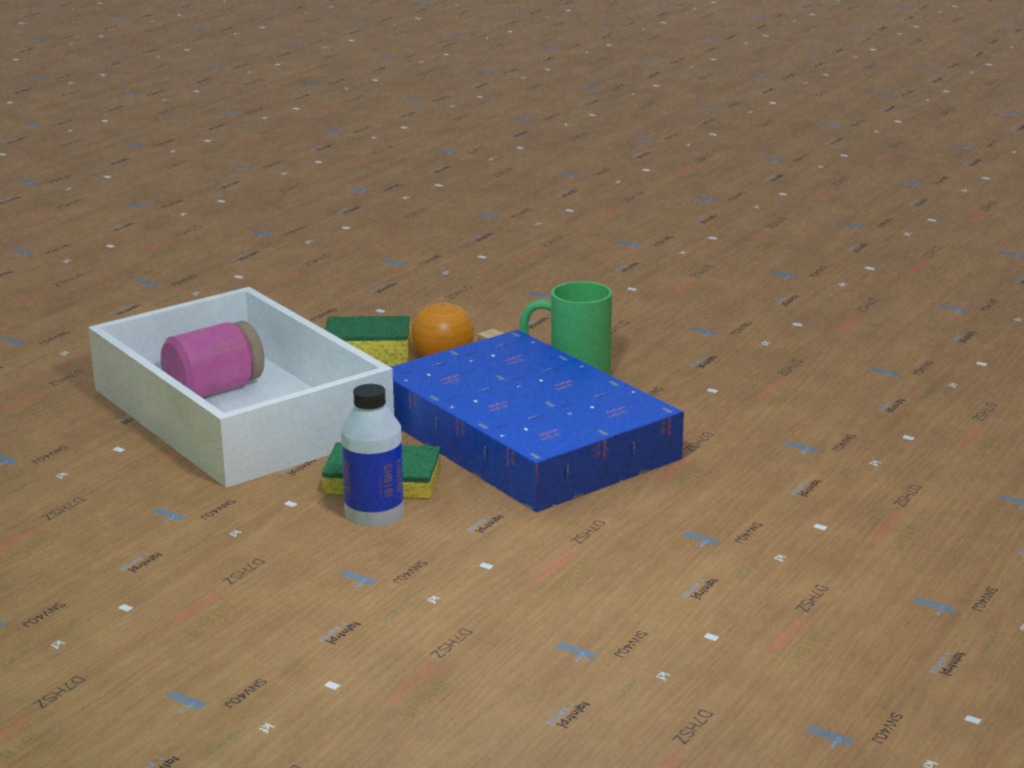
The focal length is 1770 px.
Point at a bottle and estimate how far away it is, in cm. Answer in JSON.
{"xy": [372, 460], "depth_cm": 165.2}
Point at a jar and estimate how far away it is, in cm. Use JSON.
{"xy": [214, 357], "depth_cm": 191.2}
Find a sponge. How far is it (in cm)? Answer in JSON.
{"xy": [375, 336], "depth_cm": 200.8}
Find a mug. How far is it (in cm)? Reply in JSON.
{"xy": [578, 321], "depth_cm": 193.1}
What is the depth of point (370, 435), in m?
1.645
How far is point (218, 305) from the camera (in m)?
2.025
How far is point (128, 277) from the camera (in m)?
2.298
